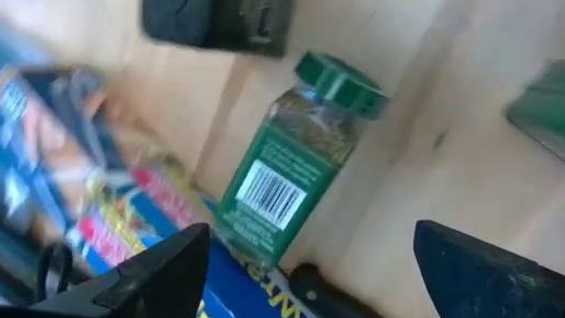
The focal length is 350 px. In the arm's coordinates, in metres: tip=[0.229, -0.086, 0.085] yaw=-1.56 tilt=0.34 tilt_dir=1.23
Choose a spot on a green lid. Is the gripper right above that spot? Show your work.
Green lid: at (341, 84)
Where the gripper would land: (348, 173)
Offset right in the picture ≈ 0.002 m
Offset up in the picture ≈ 0.047 m
Picture right, in the arm's axes = (cos(yaw), sin(yaw)) = (cos(-1.56), sin(-1.56)) = (0.011, -1.000)
Picture up, in the arm's axes = (-sin(yaw), cos(yaw)) = (1.000, 0.011)
Move = offset right × picture right + offset up × picture up = 0.002 × (0.011, -1.000) + 0.047 × (1.000, 0.011) = (0.047, -0.001) m
Goal = tip + move = (0.229, -0.086) + (0.047, -0.001) = (0.276, -0.087) m
Distance to move = √(0.047² + (-0.001)²) = 0.047 m
Lined up (within 0.02 m)? 0.047 ≥ 0.02, so no
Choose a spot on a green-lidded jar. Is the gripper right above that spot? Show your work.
Green-lidded jar: at (308, 136)
Where the gripper would land: (348, 173)
Offset right in the picture ≈ -0.012 m
Offset up in the picture ≈ 0.025 m
Picture right, in the arm's axes = (cos(yaw), sin(yaw)) = (cos(-1.56), sin(-1.56)) = (0.011, -1.000)
Picture up, in the arm's axes = (-sin(yaw), cos(yaw)) = (1.000, 0.011)
Move = offset right × picture right + offset up × picture up = -0.012 × (0.011, -1.000) + 0.025 × (1.000, 0.011) = (0.025, 0.012) m
Goal = tip + move = (0.229, -0.086) + (0.025, 0.012) = (0.254, -0.074) m
Distance to move = √(0.025² + 0.012²) = 0.028 m
Lined up (within 0.02 m)? 0.028 ≥ 0.02, so no
